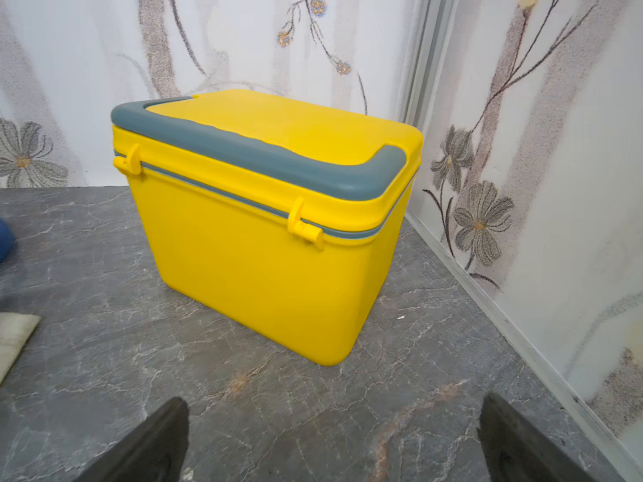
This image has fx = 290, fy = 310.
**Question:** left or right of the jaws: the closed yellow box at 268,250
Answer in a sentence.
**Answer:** To line up with the closed yellow box at 268,250, the gripper must shift left.

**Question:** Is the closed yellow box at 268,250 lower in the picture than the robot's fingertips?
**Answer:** No.

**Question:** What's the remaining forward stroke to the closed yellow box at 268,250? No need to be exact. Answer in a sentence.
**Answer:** Measured along the approach axis, the fingertips are short of the closed yellow box at 268,250 by 12 cm.

